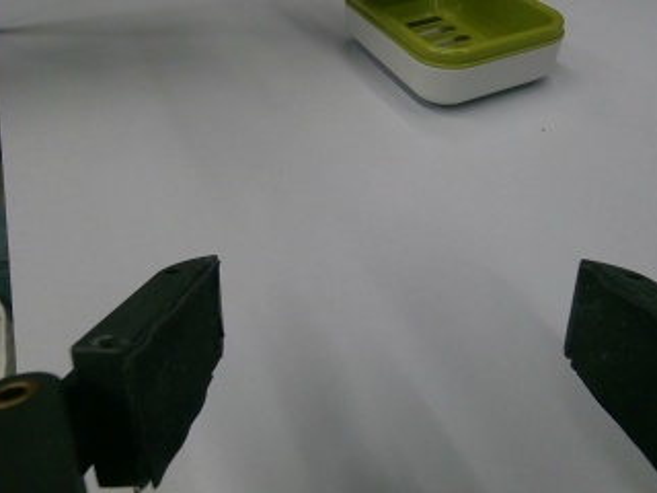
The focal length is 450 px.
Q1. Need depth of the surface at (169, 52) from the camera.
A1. 13.1 in

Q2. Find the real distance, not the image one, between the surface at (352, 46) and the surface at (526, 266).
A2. 8.2 in

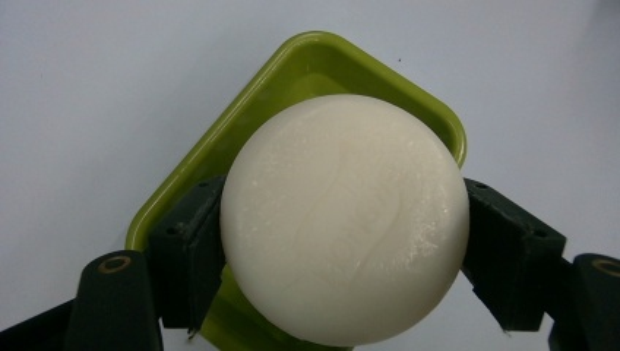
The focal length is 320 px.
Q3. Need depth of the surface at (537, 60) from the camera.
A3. 7.6 in

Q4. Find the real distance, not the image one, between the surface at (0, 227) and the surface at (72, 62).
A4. 3.5 in

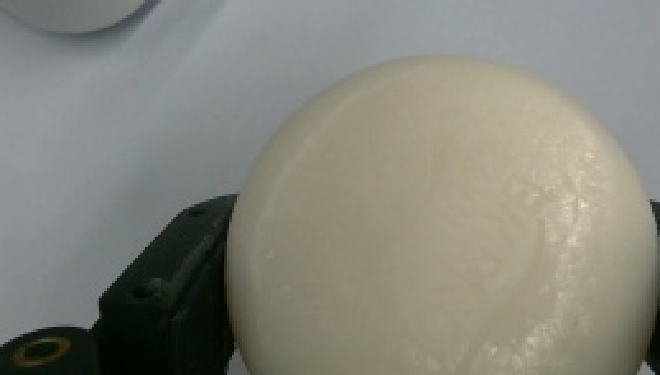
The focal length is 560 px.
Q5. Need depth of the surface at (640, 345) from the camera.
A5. 2.8 in

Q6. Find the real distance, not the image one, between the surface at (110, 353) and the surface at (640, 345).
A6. 2.7 in

